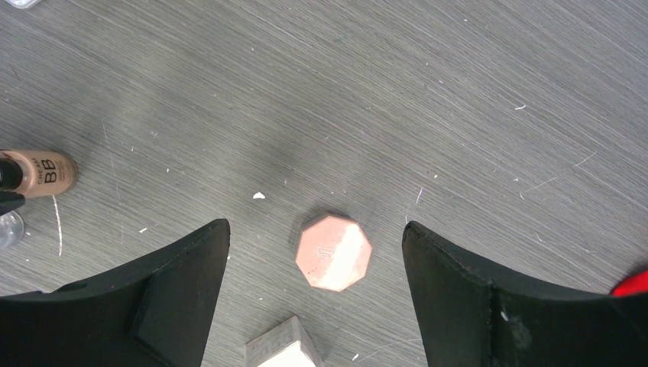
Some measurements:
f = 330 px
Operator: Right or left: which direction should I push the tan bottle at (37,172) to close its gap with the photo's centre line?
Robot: Right
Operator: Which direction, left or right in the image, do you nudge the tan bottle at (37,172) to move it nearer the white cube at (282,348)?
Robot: Right
